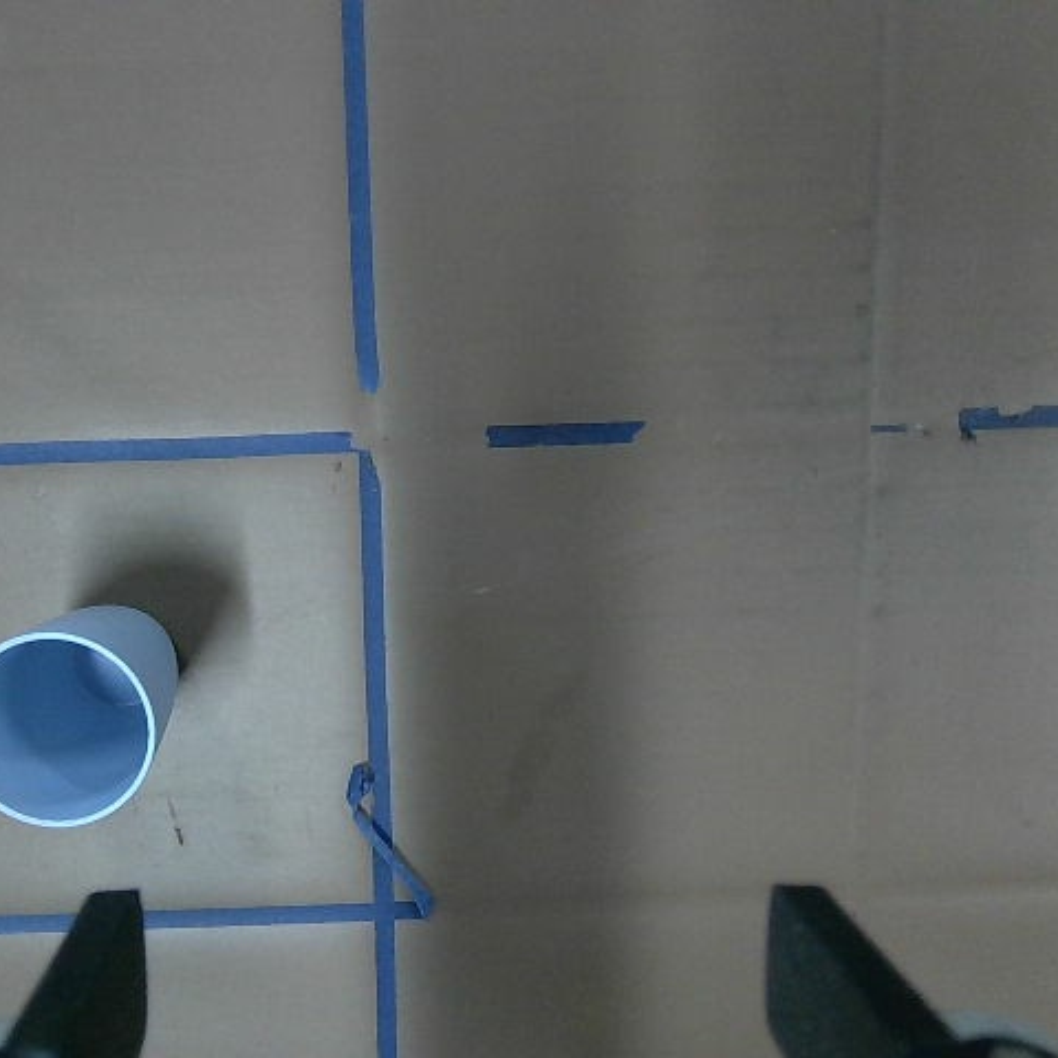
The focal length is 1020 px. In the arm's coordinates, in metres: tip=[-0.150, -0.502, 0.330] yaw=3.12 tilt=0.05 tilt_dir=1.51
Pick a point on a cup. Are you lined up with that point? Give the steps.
Cup: at (60, 715)
Spot straight below the gripper: (410, 547)
Offset right in the picture ~ -0.163 m
Offset up in the picture ~ -0.071 m
Picture right, in the arm's axes = (cos(yaw), sin(yaw)) = (cos(3.12), sin(3.12)) = (-1.000, 0.022)
Picture up, in the arm's axes = (-sin(yaw), cos(yaw)) = (-0.022, -1.000)
Move = offset right * picture right + offset up * picture up = -0.163 * (-1.000, 0.022) + (-0.071) * (-0.022, -1.000) = (0.165, 0.067) m
Goal = tip + move = (-0.150, -0.502) + (0.165, 0.067) = (0.015, -0.435) m
Length of the move = sqrt(0.165**2 + 0.067**2) = 0.178 m
Lined up (within 0.02 m)? 0.178 >= 0.02, so no
